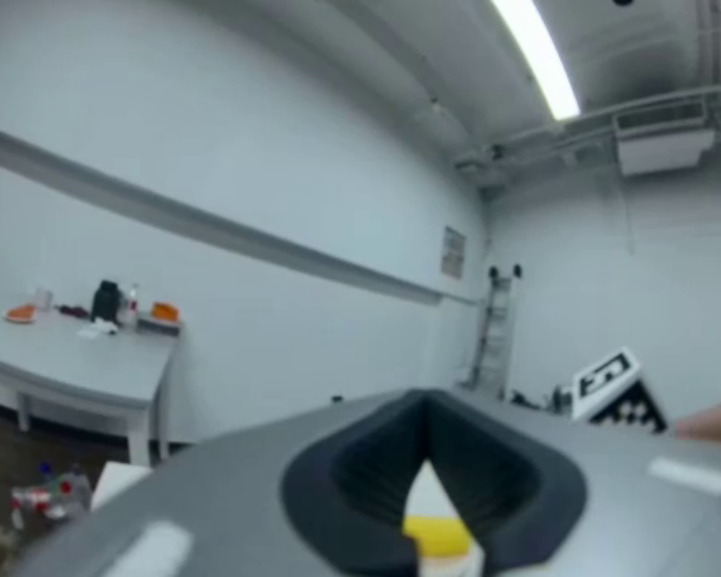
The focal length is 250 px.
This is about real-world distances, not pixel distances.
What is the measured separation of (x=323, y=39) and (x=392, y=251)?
1.91 m

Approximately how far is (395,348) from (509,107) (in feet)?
8.79

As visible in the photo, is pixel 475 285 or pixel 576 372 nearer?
pixel 576 372

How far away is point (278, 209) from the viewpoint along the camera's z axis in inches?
64.51

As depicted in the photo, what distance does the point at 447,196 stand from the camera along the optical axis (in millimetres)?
2591

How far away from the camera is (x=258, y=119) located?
1502mm

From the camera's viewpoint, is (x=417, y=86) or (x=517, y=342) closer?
(x=417, y=86)

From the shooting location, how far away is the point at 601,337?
1760 millimetres

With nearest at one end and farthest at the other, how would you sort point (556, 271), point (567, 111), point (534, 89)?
point (567, 111) → point (534, 89) → point (556, 271)

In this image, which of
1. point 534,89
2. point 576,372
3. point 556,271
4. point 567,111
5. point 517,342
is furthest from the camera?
point 517,342

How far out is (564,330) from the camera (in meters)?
2.08

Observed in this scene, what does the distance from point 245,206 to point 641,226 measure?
3.52 metres

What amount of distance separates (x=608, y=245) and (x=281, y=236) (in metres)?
3.06

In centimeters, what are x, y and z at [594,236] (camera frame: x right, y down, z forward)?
(247.0, -52.6, 192.4)

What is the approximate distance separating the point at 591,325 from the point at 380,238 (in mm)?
2285

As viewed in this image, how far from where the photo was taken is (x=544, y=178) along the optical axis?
2.47 m

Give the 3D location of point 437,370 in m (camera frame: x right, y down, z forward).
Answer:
(0.816, 0.922, 2.646)

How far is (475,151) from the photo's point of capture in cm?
219.8

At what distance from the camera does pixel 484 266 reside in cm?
303.3

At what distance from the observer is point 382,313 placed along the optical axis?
7.401ft

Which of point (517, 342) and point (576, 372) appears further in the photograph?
point (517, 342)

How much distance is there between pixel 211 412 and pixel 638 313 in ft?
11.71

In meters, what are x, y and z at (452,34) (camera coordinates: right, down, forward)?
(0.612, -2.044, 1.354)
